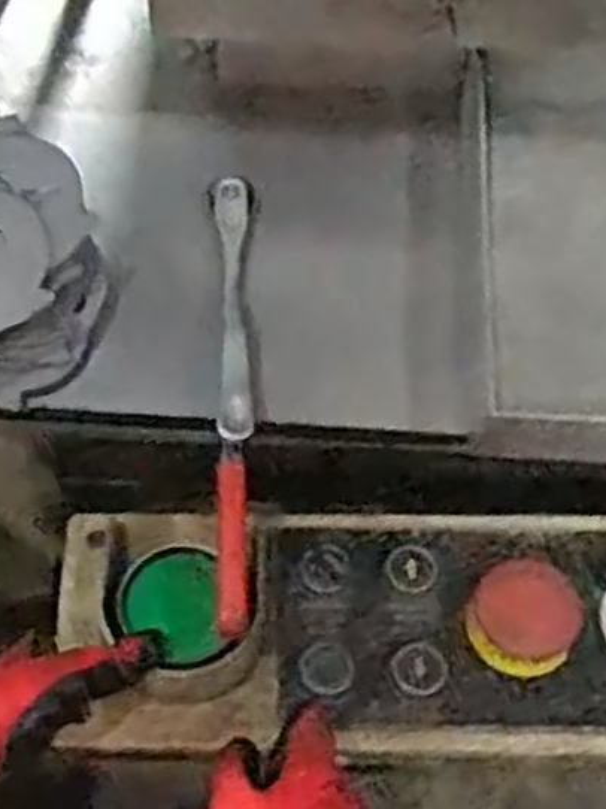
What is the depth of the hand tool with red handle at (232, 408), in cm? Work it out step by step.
Edges: (235, 176), (232, 640)
Actual span ≈ 24.9 cm
Span in the image = sqrt((235 - 232)^2 + (640 - 176)^2) = 464 px
Focal length ≈ 1160 px
Distance from the camera = focal length * actual span / span in the image = 1160 * 24.9 / 464 = 62.2 cm
